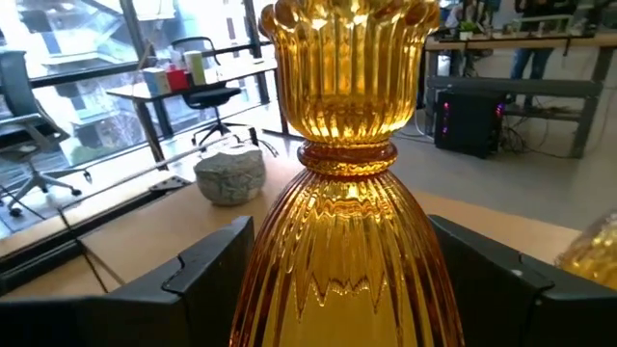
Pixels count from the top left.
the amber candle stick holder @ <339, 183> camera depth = 8.2 cm
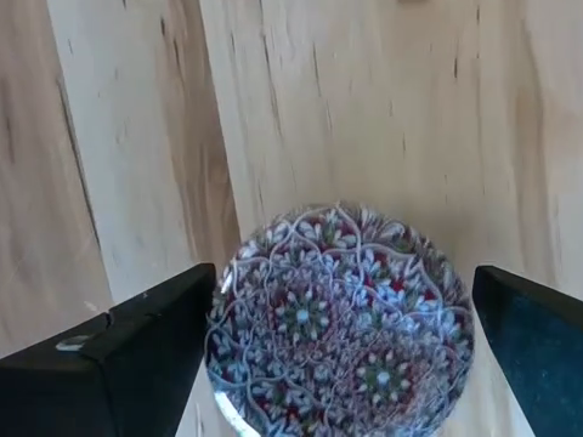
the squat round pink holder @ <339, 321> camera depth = 8.4 cm
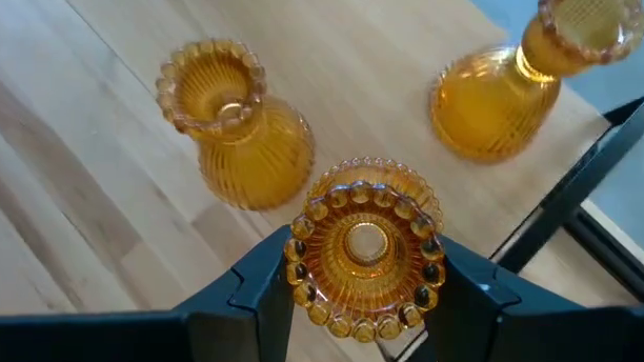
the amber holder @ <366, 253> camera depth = 8.6 cm
